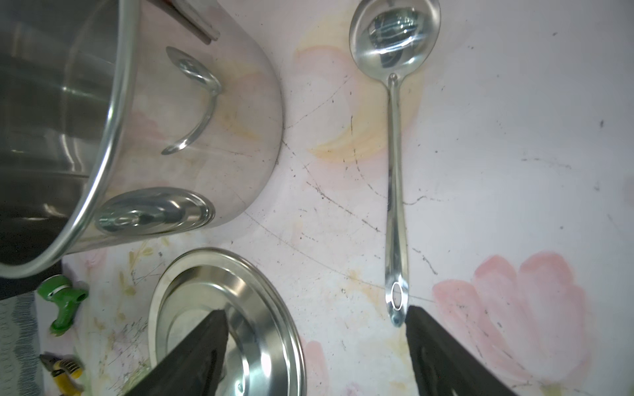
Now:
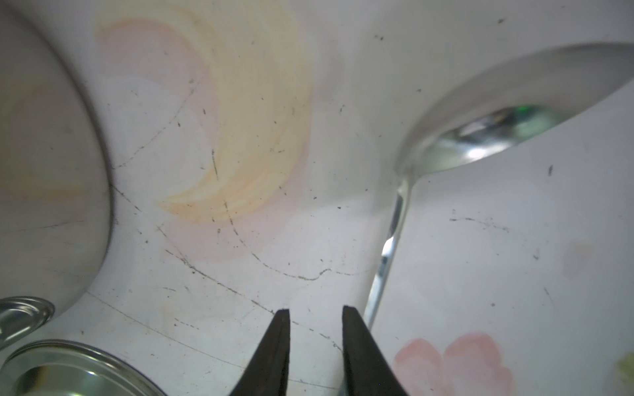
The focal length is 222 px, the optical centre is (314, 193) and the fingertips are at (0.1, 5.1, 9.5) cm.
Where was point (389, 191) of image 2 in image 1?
[475, 140]
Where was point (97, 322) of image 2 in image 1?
[244, 234]
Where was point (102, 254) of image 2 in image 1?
[262, 185]
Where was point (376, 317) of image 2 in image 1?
[459, 237]
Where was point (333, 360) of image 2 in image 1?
[423, 272]
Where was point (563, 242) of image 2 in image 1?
[620, 176]
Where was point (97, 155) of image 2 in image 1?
[278, 118]
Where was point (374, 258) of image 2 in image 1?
[460, 189]
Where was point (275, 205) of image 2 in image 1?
[389, 150]
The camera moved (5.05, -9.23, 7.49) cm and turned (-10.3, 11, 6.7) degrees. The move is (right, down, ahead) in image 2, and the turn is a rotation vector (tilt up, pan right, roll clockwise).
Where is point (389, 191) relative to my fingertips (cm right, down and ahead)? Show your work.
In image 1: (475, 140)
Lens distortion: small
With the camera's turn undone = (475, 140) rotated by (10.3, -11, -6.7) degrees = (416, 88)
Parallax in y = 88 - 191 = -103 px
Pixels from centre = 88 - 193 = -105 px
Depth = (focal length × move down - pixels from centre × move ahead) / parallax = (222 × (-9.23) - (-105) × 7.49) / (-103) = (-2049.06 - (-786.45)) / (-103) = -1262.61 / (-103) = 12.3 cm
Right of the camera = (x - centre x) × depth / focal length = (389 - 314) × 12.3 / 222 = 4.2 cm
Down from the camera = (y - centre y) × depth / focal length = (191 - 193) × 12.3 / 222 = -0.1 cm
Offset = (right, down, depth) - fingertips = (4.2, -0.1, 12.3) - (0.1, 5.1, 9.5) = (4.1, -5.2, 2.8) cm
Between the fingers? no
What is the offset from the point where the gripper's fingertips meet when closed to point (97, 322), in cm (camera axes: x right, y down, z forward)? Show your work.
In image 1: (244, 234)
Lens distortion: small
With the camera's turn undone = (244, 234) rotated by (10.3, -11, -6.7) degrees = (199, 206)
Parallax in y = 206 - 322 = -116 px
Pixels from centre = 206 - 193 = 13 px
Depth = (focal length × move down - pixels from centre × move ahead) / parallax = (222 × (-9.23) - 13 × 7.49) / (-116) = (-2049.06 - 97.37) / (-116) = -2146.43 / (-116) = 18.5 cm
Right of the camera ≈ -18.1 cm
Down from the camera ≈ 10.0 cm
Offset = (right, down, depth) - fingertips = (-18.1, 10.0, 18.5) - (0.1, 5.1, 9.5) = (-18.2, 4.9, 9.0) cm
Between the fingers? no
